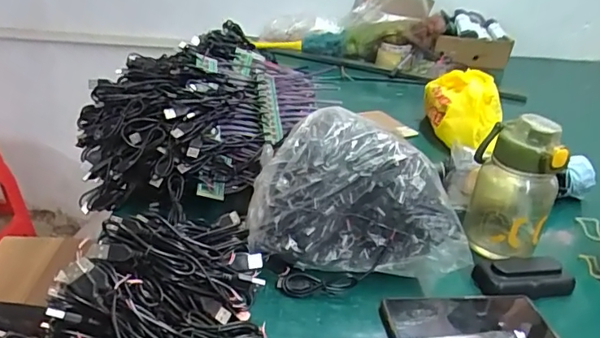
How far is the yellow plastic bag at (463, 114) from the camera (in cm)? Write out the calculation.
Endpoints: (474, 69), (474, 150)
Real span ~ 14.8 cm
Span in pixels = 150 - 69 = 81 px
Focal length ~ 490 px
Distance = focal length * real span / span in pixels = 490 * 14.8 / 81 = 89.5 cm
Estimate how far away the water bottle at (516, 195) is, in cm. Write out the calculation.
Endpoints: (536, 114), (485, 257)
Real span ~ 18.1 cm
Span in pixels = sqrt((536 - 485)**2 + (257 - 114)**2) = 152 px
Distance = focal length * real span / span in pixels = 490 * 18.1 / 152 = 58.3 cm
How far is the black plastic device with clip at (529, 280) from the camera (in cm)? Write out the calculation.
Endpoints: (474, 282), (574, 277)
Real span ~ 11.2 cm
Span in pixels = sqrt((574 - 474)**2 + (282 - 277)**2) = 100 px
Distance = focal length * real span / span in pixels = 490 * 11.2 / 100 = 54.9 cm
